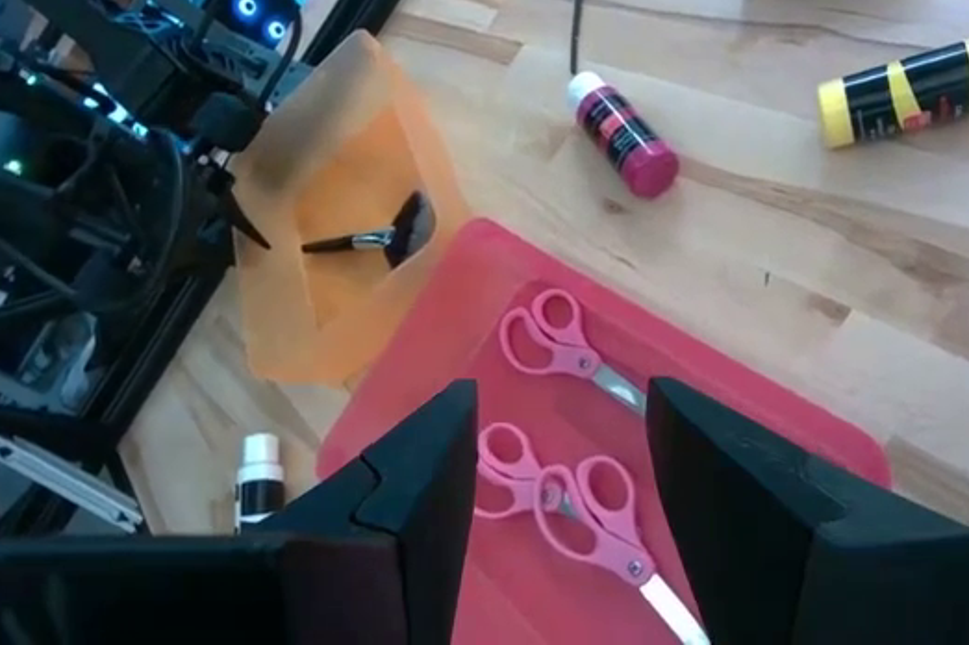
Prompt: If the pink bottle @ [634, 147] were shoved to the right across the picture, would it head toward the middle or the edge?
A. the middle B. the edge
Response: B.

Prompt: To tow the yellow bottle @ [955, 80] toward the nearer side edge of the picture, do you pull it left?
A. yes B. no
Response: B.

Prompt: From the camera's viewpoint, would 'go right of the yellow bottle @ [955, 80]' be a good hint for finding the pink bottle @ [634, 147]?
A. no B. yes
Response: A.

